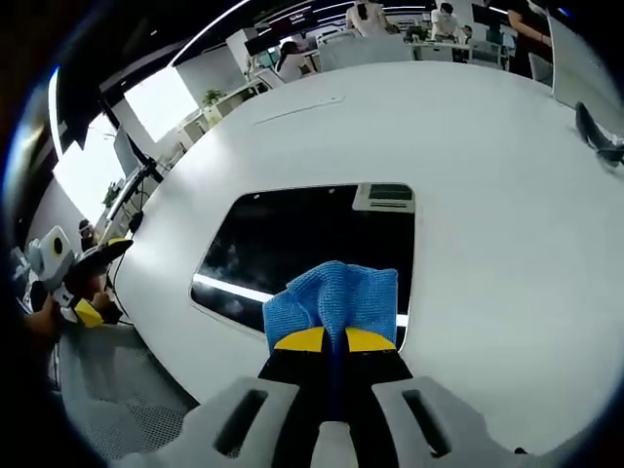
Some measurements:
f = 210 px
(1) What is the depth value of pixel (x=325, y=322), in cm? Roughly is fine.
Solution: That's 11 cm.
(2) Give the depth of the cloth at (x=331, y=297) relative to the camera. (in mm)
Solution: The camera is 113 mm from the cloth at (x=331, y=297).
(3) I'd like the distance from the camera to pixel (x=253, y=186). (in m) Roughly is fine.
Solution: Depth: 0.29 m.
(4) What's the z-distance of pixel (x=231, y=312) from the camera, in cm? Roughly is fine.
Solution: It's 17 cm away.
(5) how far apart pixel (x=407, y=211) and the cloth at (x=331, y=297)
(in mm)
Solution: Roughly 105 mm.
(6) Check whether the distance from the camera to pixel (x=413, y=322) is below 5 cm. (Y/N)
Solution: N
